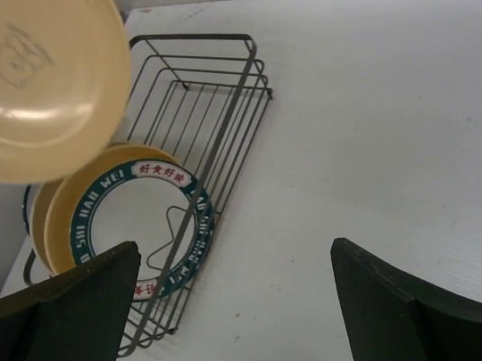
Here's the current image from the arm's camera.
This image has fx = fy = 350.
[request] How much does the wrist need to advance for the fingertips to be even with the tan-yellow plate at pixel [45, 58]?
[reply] The tan-yellow plate at pixel [45, 58] is 7.8 in ahead.
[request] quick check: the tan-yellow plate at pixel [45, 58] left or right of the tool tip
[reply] I'd say left.
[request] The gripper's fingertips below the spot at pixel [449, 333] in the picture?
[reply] No.
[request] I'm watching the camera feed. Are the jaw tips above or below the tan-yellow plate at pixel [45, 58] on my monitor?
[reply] The jaw tips appear below the tan-yellow plate at pixel [45, 58] in the picture.
